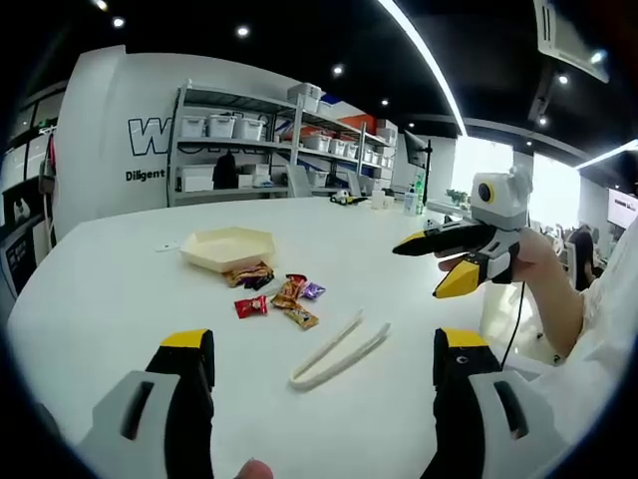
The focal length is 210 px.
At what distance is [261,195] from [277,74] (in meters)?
1.97

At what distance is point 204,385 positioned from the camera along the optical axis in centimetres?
6.1

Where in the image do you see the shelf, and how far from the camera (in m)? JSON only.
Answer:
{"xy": [259, 144], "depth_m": 2.054}

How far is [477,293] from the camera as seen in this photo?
0.34m

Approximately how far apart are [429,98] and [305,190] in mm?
3504

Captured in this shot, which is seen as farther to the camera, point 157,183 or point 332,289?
point 157,183

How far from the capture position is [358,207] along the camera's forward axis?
1.29 metres

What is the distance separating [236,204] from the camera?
3.293 ft

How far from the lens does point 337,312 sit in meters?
0.28

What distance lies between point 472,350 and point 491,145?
5916 millimetres

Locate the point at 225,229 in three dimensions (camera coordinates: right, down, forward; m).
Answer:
(-0.243, -0.025, 0.485)

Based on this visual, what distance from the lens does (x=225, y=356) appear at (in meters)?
0.18

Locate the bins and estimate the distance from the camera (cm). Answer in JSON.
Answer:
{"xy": [219, 129], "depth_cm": 173.5}

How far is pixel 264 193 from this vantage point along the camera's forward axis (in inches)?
110.20

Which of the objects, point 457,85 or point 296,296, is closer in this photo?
point 296,296

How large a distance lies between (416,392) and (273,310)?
0.20 meters

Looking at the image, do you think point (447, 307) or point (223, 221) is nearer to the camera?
point (447, 307)

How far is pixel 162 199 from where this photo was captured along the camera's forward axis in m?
1.96

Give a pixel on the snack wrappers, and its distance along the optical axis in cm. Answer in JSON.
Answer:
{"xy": [276, 295], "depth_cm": 28.6}

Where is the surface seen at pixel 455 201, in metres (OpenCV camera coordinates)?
(2.320, -0.668, 3.147)
